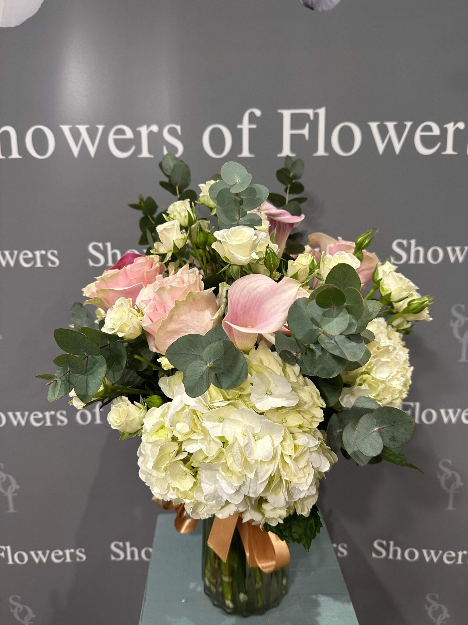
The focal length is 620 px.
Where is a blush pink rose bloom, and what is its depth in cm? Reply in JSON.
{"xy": [176, 308], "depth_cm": 60.7}
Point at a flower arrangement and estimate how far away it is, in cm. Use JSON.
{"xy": [243, 354], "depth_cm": 62.5}
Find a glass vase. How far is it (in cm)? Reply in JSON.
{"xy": [239, 580], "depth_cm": 77.3}
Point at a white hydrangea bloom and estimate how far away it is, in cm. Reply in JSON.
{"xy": [239, 444], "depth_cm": 58.5}
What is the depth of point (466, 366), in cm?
98.5
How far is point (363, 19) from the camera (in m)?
0.876
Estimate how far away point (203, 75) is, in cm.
89.8
